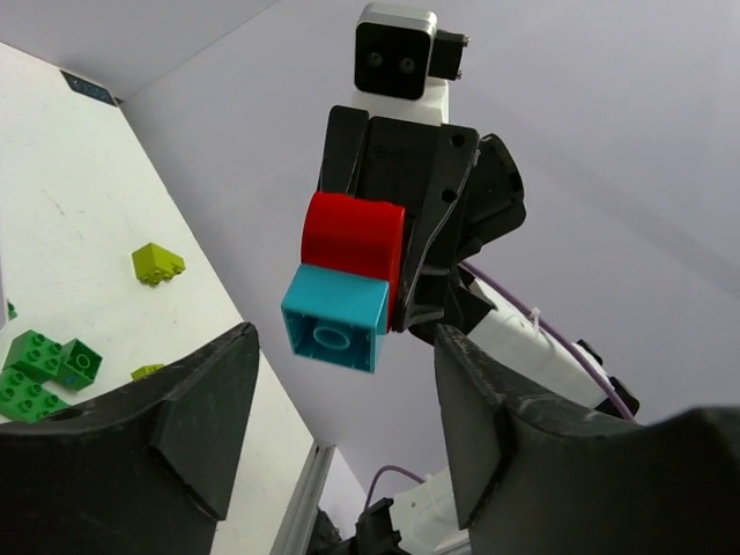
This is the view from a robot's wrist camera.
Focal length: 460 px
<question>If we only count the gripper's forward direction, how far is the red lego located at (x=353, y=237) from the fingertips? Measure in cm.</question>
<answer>Roughly 2.3 centimeters ahead of the tips.</answer>
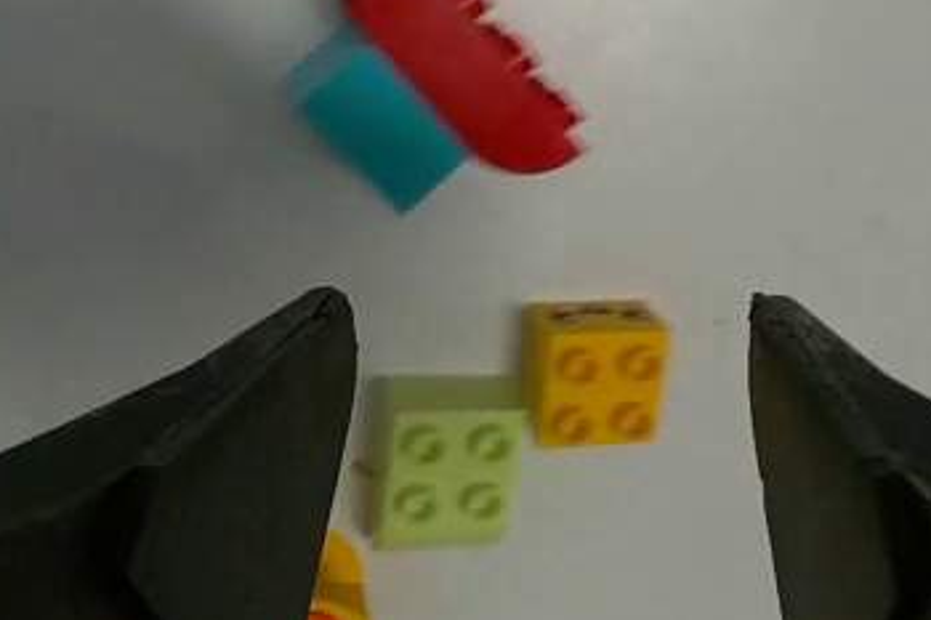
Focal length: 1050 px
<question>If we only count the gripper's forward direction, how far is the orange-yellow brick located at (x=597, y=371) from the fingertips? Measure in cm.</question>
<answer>Roughly 4.6 centimeters ahead of the tips.</answer>
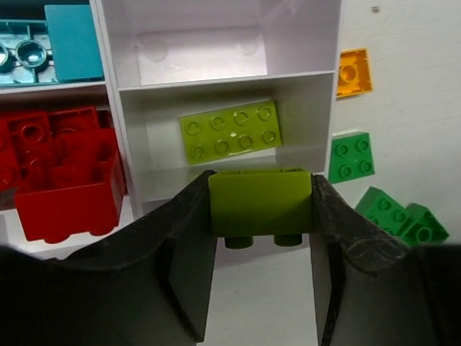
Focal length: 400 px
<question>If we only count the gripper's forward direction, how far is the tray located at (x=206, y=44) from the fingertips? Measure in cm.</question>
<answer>Roughly 13.9 centimeters ahead of the tips.</answer>
